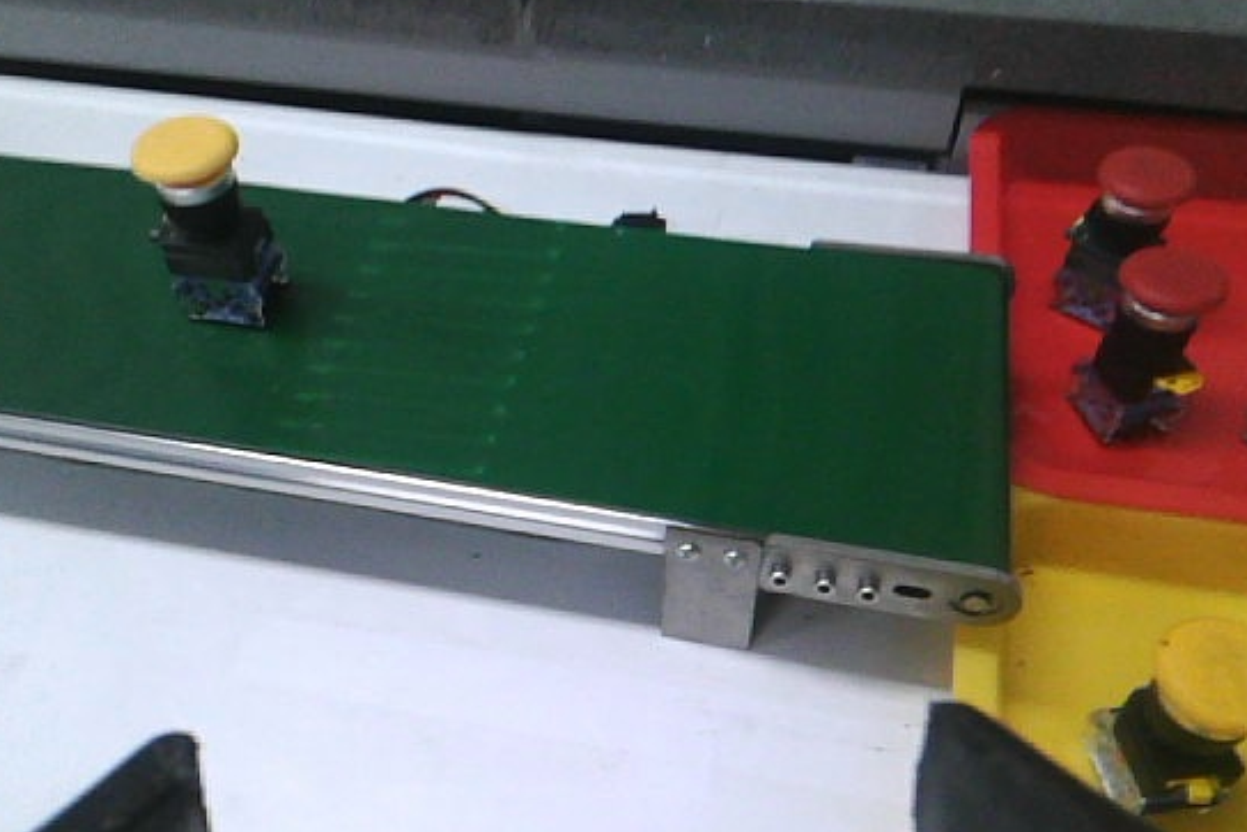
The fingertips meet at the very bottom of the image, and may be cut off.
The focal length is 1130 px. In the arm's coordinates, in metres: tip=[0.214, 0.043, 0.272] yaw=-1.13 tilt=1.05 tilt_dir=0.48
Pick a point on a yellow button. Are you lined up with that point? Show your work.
Yellow button: pixel (1220, 679)
Where the gripper would land if lowered straight down: below the picture
Offset right in the picture ≈ 0.172 m
Offset up in the picture ≈ 0.114 m
Picture right, in the arm's axes = (cos(yaw), sin(yaw)) = (cos(-1.13), sin(-1.13)) = (0.427, -0.904)
Picture up, in the arm's axes = (-sin(yaw), cos(yaw)) = (0.904, 0.427)
Move = offset right * picture right + offset up * picture up = 0.172 * (0.427, -0.904) + 0.114 * (0.904, 0.427) = (0.176, -0.107) m
Target = tip + move = (0.214, 0.043) + (0.176, -0.107) = (0.390, -0.064) m
Distance to move = sqrt(0.176^2 + (-0.107)^2) = 0.206 m
Lined up (within 0.02 m)? 0.206 >= 0.02, so no
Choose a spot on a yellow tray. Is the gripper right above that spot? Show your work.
Yellow tray: pixel (1073, 594)
Where the gripper would land if lowered straight down: below the picture
Offset right in the picture ≈ 0.174 m
Offset up in the picture ≈ 0.194 m
Picture right, in the arm's axes = (cos(yaw), sin(yaw)) = (cos(-1.13), sin(-1.13)) = (0.427, -0.904)
Picture up, in the arm's axes = (-sin(yaw), cos(yaw)) = (0.904, 0.427)
Move = offset right * picture right + offset up * picture up = 0.174 * (0.427, -0.904) + 0.194 * (0.904, 0.427) = (0.250, -0.074) m
Target = tip + move = (0.214, 0.043) + (0.250, -0.074) = (0.464, -0.031) m
Distance to move = sqrt(0.250^2 + (-0.074)^2) = 0.261 m
Lined up (within 0.02 m)? 0.261 >= 0.02, so no
